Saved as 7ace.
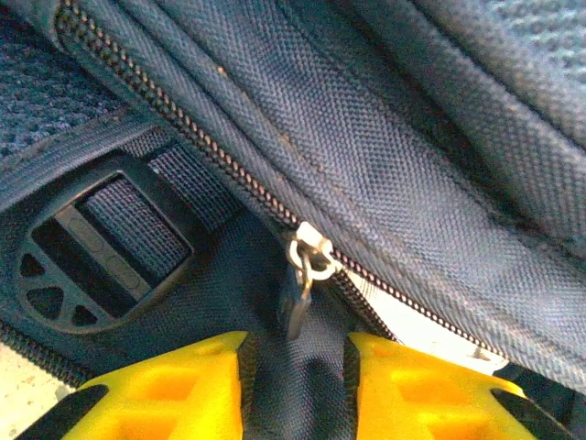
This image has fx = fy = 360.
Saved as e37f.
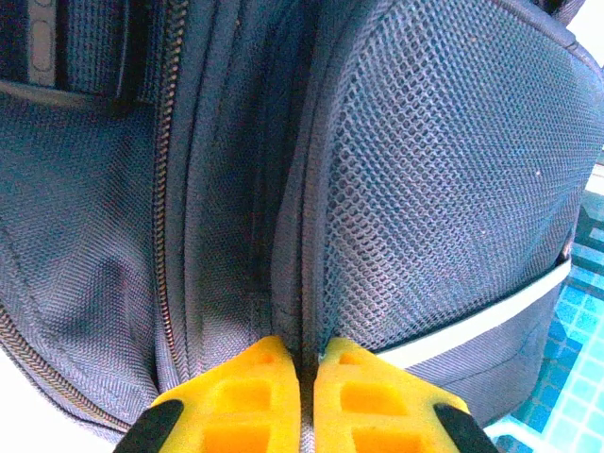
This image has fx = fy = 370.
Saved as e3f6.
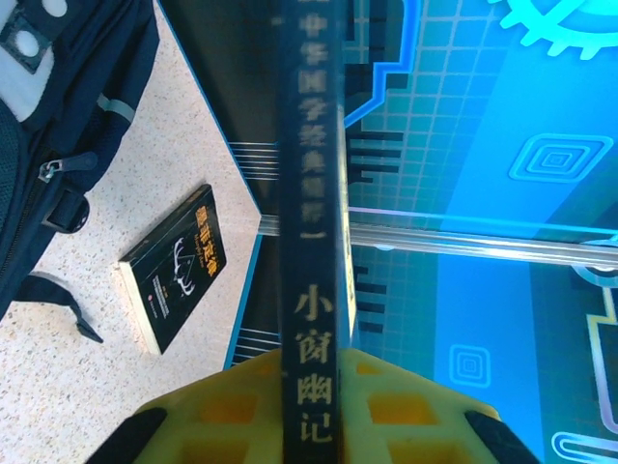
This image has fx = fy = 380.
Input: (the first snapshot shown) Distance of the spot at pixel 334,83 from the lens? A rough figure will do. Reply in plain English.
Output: I'd say 7 cm.
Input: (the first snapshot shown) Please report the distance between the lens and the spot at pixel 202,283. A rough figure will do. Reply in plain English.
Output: The spot at pixel 202,283 sits about 9 cm away.
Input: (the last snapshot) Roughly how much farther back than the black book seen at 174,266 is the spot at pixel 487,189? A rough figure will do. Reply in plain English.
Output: Close to 19 cm.
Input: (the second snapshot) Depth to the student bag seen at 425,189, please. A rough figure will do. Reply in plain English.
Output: Maybe 9 cm.
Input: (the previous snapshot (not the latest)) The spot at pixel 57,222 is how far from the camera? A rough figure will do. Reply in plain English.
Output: It's 9 cm away.
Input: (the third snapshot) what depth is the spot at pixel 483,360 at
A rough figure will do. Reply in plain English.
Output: 73 cm or so.
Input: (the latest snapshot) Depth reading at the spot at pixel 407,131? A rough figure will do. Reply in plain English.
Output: I'd estimate 59 cm.
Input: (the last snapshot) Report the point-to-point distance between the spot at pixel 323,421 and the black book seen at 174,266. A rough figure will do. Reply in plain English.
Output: About 47 cm.
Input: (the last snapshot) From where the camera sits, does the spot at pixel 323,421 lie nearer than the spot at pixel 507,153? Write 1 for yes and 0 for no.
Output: 1
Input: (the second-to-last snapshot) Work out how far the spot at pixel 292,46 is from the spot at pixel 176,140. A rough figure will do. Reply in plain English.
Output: I'd say 3 cm.
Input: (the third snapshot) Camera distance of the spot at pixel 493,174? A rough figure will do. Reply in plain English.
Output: Estimated at 64 cm.
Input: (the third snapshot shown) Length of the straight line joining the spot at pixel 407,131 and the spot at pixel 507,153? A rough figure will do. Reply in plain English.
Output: Best guess: 16 cm.
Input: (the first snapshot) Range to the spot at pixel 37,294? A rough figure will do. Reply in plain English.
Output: Close to 8 cm.
